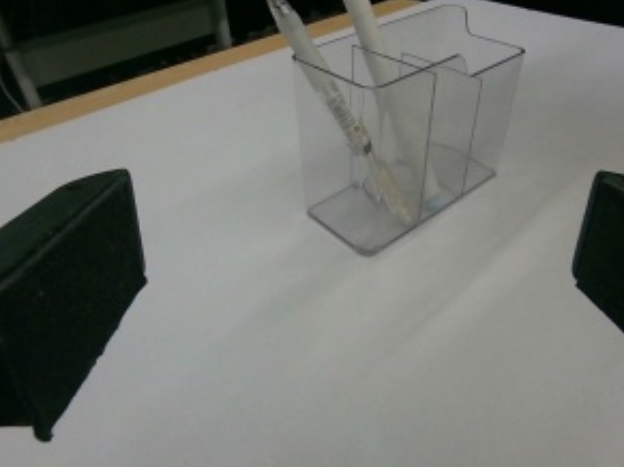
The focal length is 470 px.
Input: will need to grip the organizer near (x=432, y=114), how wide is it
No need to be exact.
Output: 5 inches
